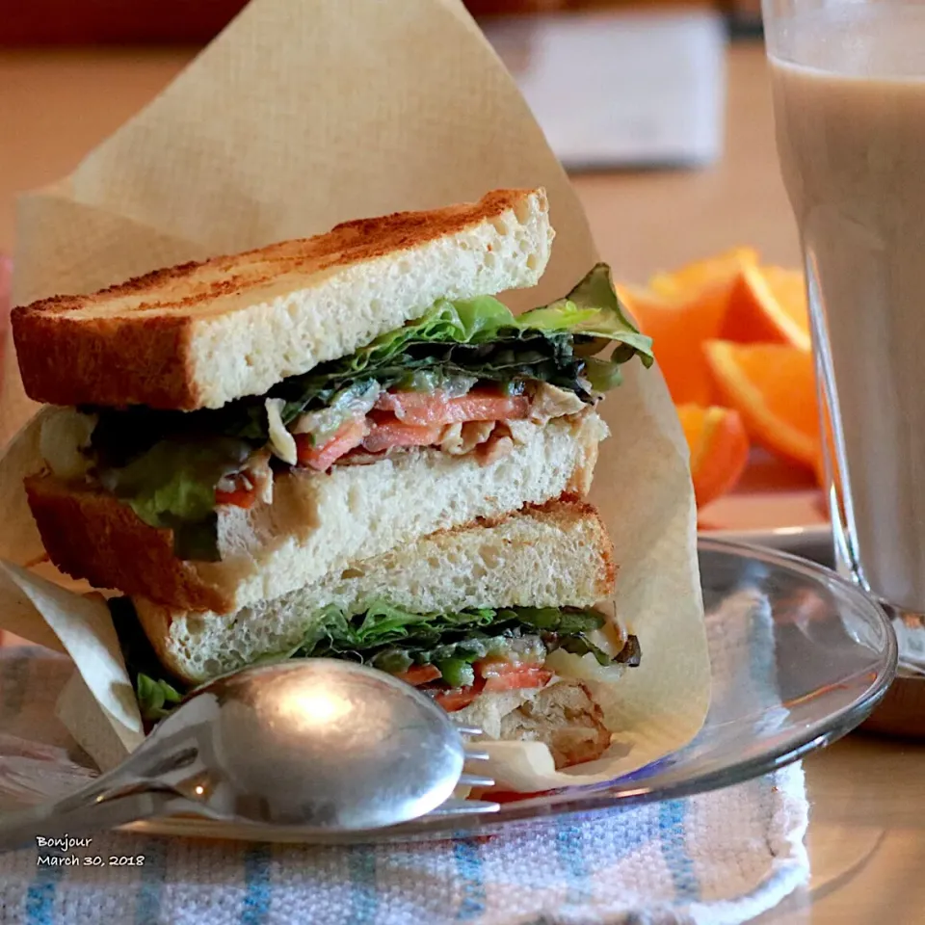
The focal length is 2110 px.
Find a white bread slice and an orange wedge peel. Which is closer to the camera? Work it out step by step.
White bread slice: at (309, 520), depth ≈ 40.5 cm
Orange wedge peel: at (770, 395), depth ≈ 54.8 cm
Compare the depths: 40.5 < 54.8
Closer to the camera: white bread slice
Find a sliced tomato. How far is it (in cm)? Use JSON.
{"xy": [453, 406], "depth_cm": 42.5}
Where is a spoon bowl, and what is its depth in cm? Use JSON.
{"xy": [316, 745], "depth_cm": 35.9}
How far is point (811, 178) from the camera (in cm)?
44.9
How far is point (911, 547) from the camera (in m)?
0.444
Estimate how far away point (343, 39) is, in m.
0.496
